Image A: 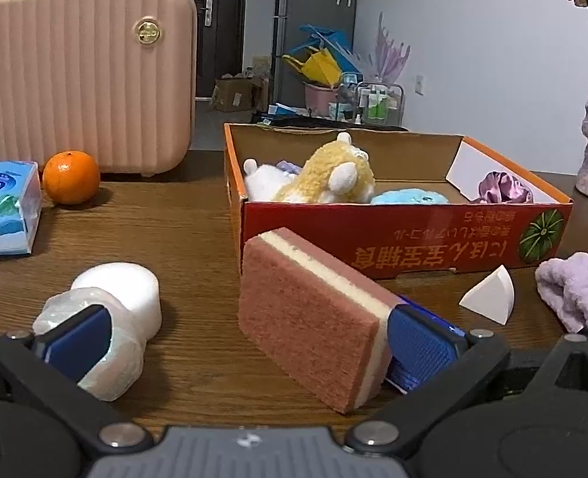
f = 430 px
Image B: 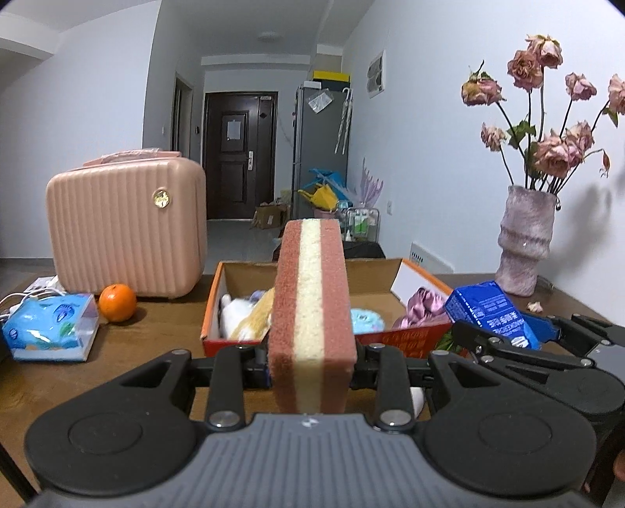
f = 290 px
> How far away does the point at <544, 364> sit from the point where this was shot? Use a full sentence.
From the lens, the point at <544, 364> is about 110 millimeters away.
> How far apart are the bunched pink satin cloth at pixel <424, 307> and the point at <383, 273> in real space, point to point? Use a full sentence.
Going straight from the bunched pink satin cloth at pixel <424, 307> to the point at <383, 273> covers 148 millimeters.
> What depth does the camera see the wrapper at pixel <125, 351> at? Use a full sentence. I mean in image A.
From where the picture was taken, the wrapper at pixel <125, 351> is about 198 millimeters away.
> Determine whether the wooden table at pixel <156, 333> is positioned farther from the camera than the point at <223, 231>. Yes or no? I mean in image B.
no
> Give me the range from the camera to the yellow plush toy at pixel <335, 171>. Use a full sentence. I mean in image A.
The scene depth at the yellow plush toy at pixel <335, 171> is 313 millimeters.
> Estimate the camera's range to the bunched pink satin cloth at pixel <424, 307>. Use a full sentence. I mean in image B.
The estimated depth of the bunched pink satin cloth at pixel <424, 307> from the camera is 387 millimeters.
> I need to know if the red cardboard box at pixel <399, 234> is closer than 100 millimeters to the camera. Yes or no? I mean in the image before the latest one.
no
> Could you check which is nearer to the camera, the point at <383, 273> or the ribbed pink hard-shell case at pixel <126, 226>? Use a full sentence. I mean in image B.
In the comparison between the point at <383, 273> and the ribbed pink hard-shell case at pixel <126, 226>, the closer to the camera is the ribbed pink hard-shell case at pixel <126, 226>.
